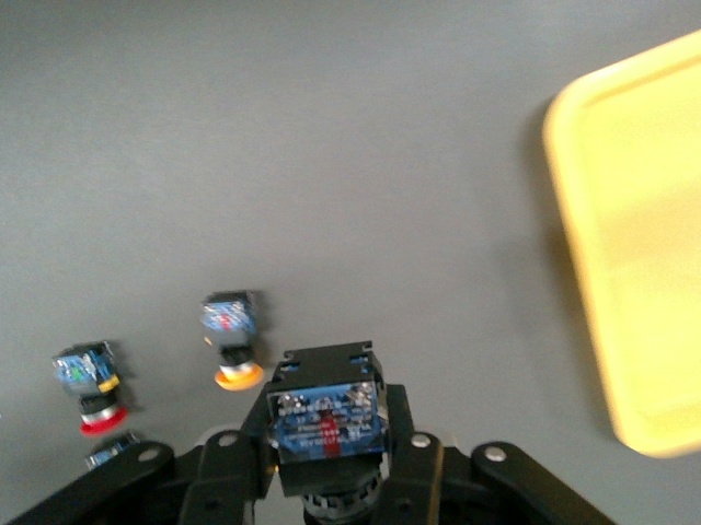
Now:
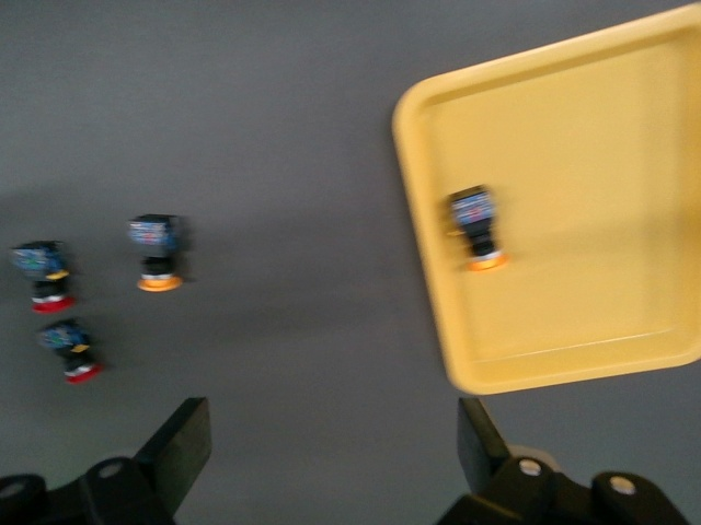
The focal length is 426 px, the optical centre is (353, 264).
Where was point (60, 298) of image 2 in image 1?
[112, 412]
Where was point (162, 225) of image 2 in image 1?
[241, 304]
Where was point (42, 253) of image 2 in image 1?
[89, 358]
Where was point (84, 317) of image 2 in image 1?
[140, 430]
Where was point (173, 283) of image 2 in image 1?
[255, 373]
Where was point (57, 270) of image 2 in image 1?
[108, 377]
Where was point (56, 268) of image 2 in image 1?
[106, 375]
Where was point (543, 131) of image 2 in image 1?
out of view
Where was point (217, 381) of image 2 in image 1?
hidden
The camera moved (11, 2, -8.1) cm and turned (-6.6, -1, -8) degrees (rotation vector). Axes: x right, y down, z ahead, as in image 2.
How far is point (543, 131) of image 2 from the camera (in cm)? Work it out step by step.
Match in image 1: out of view, so can't triangulate
Depth: about 37.9 cm
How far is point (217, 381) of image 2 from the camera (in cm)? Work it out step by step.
Match in image 1: hidden, so can't triangulate
Depth: about 53.4 cm
